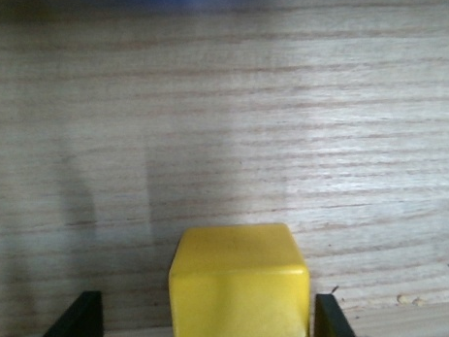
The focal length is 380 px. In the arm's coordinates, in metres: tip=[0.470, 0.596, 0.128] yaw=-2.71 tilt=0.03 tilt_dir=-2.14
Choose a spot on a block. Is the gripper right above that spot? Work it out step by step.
Block: at (240, 306)
Going straight down, the gripper lands at: (212, 304)
Error right in the image: about 0.011 m
Error up in the image: about 0.012 m
Image right, in the arm's axes = (cos(yaw), sin(yaw)) = (cos(-2.71), sin(-2.71)) = (-0.908, -0.418)
Image up, in the arm's axes = (-sin(yaw), cos(yaw)) = (0.418, -0.908)
Move = error right * image right + error up * image up = 0.011 * (-0.908, -0.418) + 0.012 * (0.418, -0.908) = (-0.005, -0.015) m
Goal = tip + move = (0.470, 0.596) + (-0.005, -0.015) = (0.465, 0.581) m
Distance to move = sqrt((-0.005)^2 + (-0.015)^2) = 0.016 m
Lined up (within 0.02 m)? 0.016 < 0.02, so yes
